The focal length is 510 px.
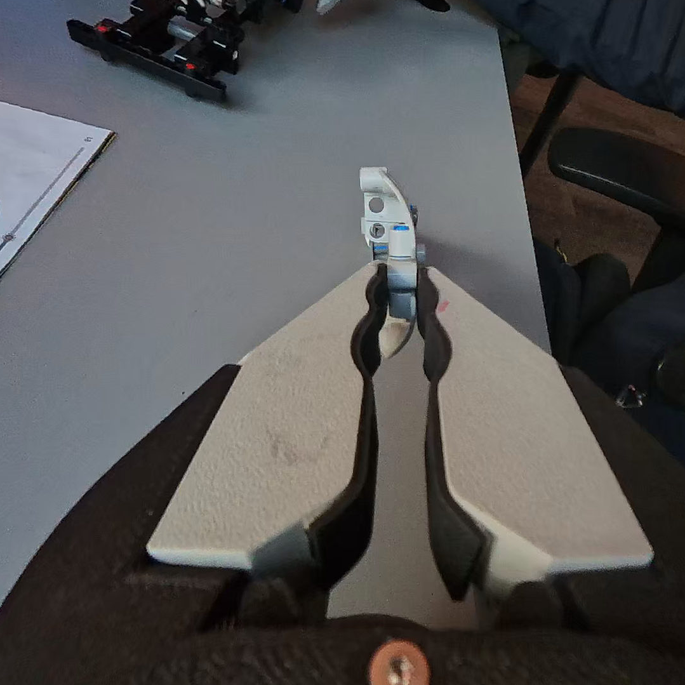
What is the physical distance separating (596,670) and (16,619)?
6.3 cm

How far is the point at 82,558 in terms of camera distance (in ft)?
0.230

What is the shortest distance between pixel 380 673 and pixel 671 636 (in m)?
0.032

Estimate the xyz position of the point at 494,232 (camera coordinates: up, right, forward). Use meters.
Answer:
(0.062, 0.087, 0.272)

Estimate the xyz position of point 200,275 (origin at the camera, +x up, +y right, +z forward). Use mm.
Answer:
(29, -56, 218)

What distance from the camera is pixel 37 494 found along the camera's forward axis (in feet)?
0.534

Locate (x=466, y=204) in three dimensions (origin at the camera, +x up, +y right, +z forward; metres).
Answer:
(0.080, 0.074, 0.282)

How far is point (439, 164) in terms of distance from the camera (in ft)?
0.979

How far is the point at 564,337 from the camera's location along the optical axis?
0.343 metres

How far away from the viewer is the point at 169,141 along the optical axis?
0.857 feet

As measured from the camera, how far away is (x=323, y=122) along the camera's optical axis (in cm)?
29.8

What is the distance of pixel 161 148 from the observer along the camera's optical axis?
0.258 meters

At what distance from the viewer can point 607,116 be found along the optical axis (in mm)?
1862

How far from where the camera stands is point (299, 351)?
100 millimetres
